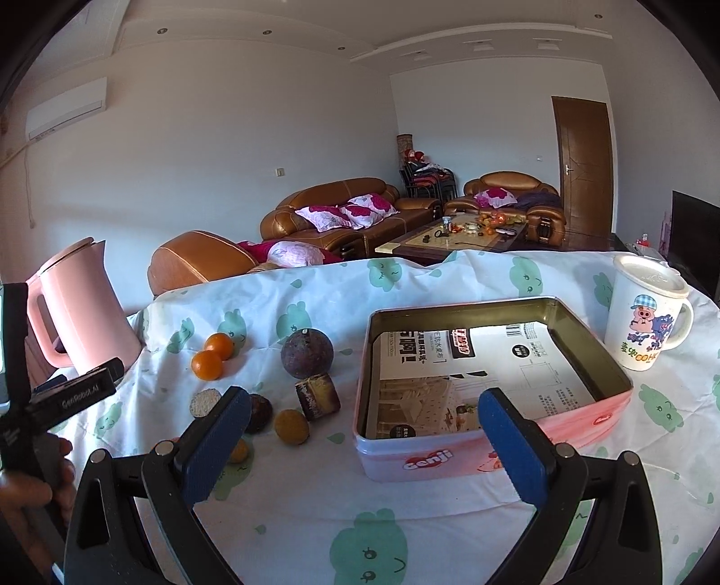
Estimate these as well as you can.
What depth would a depth sensor at the camera report for the oranges at (212,355)?
[A] 27.4 cm [B] 43.2 cm
A
What depth would a depth sensor at the camera report for the open tin at (598,360)?
[A] 16.6 cm [B] 28.7 cm
A
What depth would a depth sensor at the camera report for the spot at pixel (514,401)?
[A] 19.1 cm [B] 11.3 cm [C] 6.6 cm
A
What depth would a depth sensor at the camera report for the spot at pixel (164,126)?
[A] 148.7 cm [B] 78.5 cm
A
What depth would a depth sensor at the camera report for the spot at pixel (303,312)?
[A] 32.4 cm [B] 15.8 cm [C] 22.6 cm
A
What depth would a depth sensor at the camera report for the spot at pixel (328,217)?
[A] 234.1 cm [B] 392.1 cm
A
the spot at pixel (191,281) or the spot at pixel (360,218) nearer to camera
[A] the spot at pixel (191,281) [B] the spot at pixel (360,218)
A
